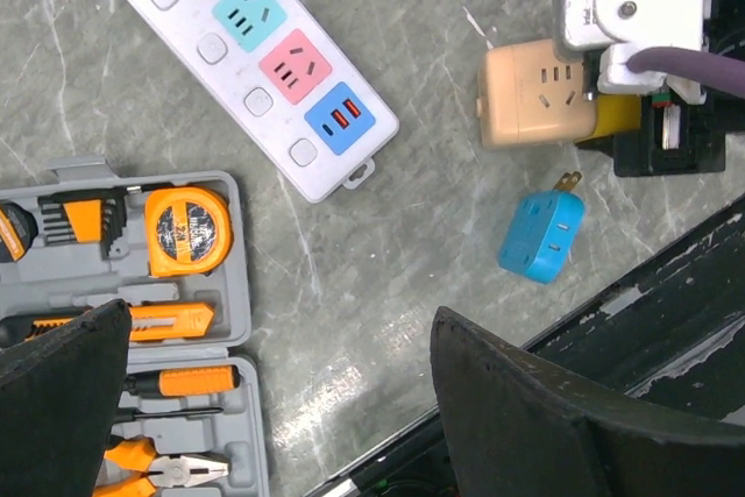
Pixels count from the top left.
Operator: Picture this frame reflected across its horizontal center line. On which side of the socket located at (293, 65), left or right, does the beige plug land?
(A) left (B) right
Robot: B
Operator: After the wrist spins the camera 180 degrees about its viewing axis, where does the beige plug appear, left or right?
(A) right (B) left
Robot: B
